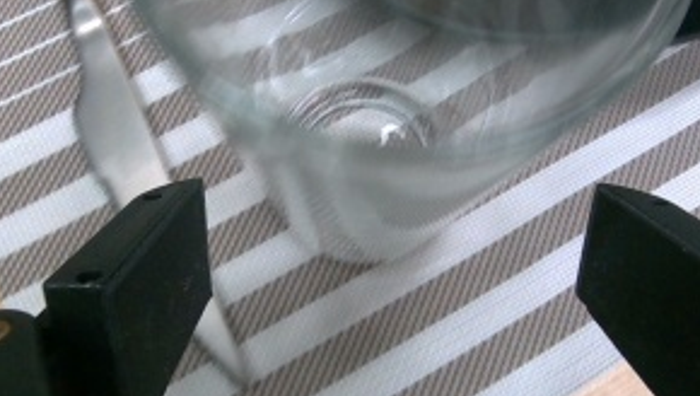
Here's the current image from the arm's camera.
1. Give me the depth of the knife. Answer in a sentence.
Seen from the camera, the knife lies at a depth of 0.161 metres.
2. How far does the surface at (37,261) lie from the point of view of this shot? Answer in a sentence.
Judging by eye, the surface at (37,261) is 0.152 metres from the camera.
